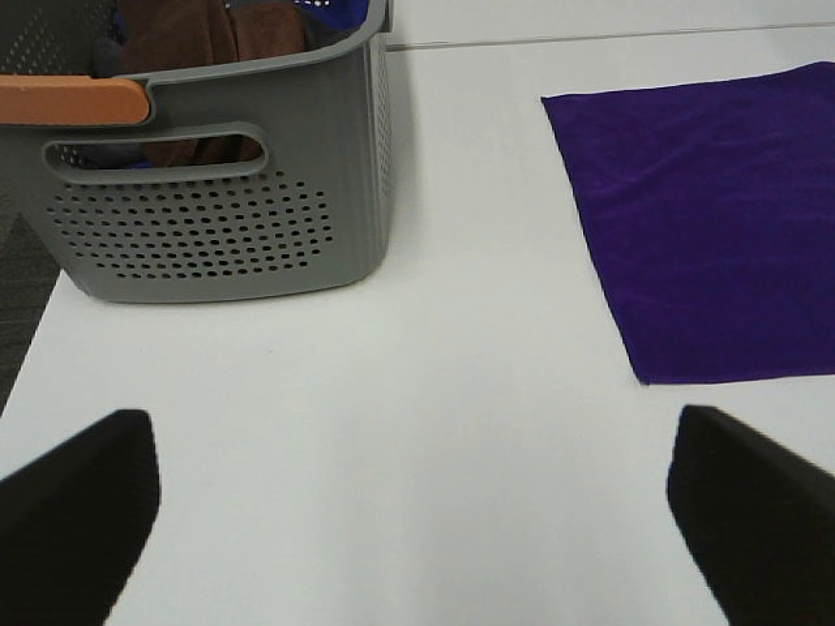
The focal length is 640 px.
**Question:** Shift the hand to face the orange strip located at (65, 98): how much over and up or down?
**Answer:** 6.6 inches left / 1.8 inches up

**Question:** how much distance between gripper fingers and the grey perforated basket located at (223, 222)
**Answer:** Roughly 12.3 inches

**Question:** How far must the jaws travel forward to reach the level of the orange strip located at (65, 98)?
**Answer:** Roughly 9.1 inches

